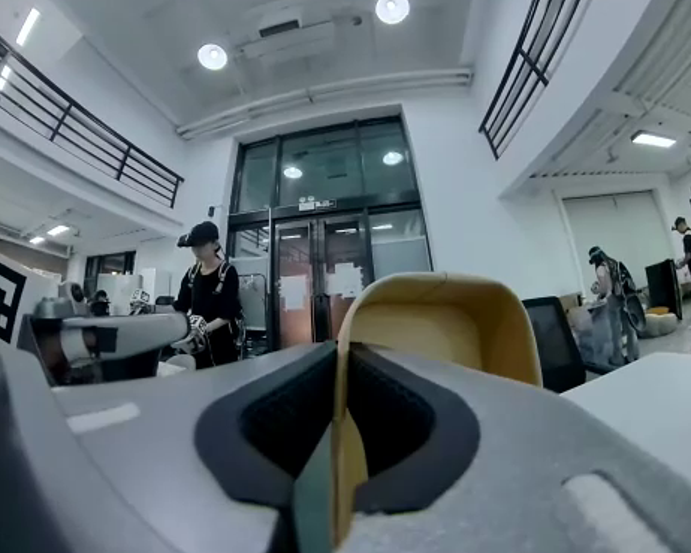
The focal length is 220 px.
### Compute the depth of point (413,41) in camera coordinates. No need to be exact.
~268 centimeters

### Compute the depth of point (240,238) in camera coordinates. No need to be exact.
~396 centimeters

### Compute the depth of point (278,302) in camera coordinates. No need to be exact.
~367 centimeters

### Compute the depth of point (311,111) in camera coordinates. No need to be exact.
~353 centimeters

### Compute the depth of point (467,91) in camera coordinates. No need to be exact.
~307 centimeters

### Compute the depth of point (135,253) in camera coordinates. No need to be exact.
~442 centimeters

